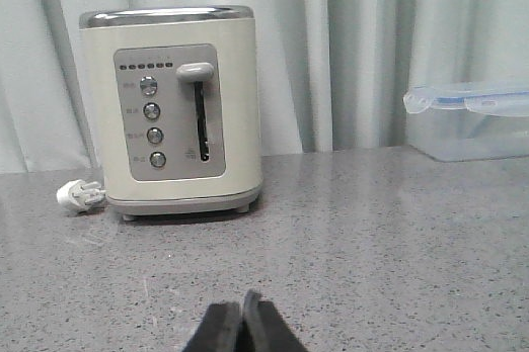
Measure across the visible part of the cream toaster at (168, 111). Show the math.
Real size ≈ 13.8 cm
Opposite edges: (96, 116), (257, 107)
Size in the image = sqrt((257 - 96)^2 + (116 - 107)^2) = 161 px
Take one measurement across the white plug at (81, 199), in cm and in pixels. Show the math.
Real size ≈ 3.4 cm
Opposite edges: (77, 179), (84, 213)
Size in the image = sqrt((84 - 77)^2 + (213 - 179)^2) = 35 px
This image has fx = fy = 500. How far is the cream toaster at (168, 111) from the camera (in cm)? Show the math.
Distance = focal length * real size / size in the image = 500 * 13.8 / 161 = 42.9 cm
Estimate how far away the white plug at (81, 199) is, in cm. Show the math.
Distance = focal length * real size / size in the image = 500 * 3.4 / 35 = 48.6 cm
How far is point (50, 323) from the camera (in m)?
0.308
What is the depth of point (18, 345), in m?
0.288
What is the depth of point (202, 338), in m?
0.100
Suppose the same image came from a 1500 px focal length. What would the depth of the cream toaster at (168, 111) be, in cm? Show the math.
Distance = focal length * real size / size in the image = 1500 * 13.8 / 161 = 128.6 cm
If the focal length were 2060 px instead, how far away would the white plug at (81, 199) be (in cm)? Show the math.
Distance = focal length * real size / size in the image = 2060 * 3.4 / 35 = 200.1 cm
